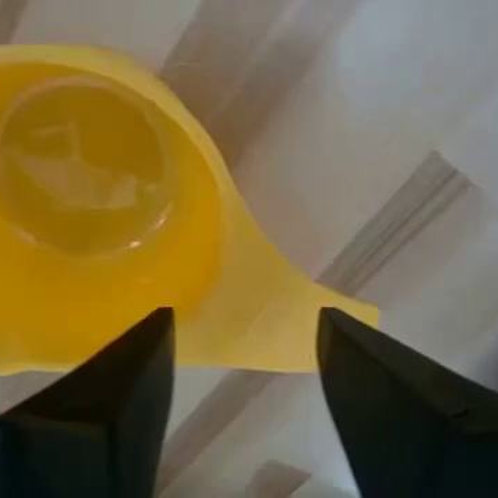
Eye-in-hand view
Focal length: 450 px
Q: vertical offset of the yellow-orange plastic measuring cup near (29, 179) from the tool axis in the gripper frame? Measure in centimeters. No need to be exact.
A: up 3
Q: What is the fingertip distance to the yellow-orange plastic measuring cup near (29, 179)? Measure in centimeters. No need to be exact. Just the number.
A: 8
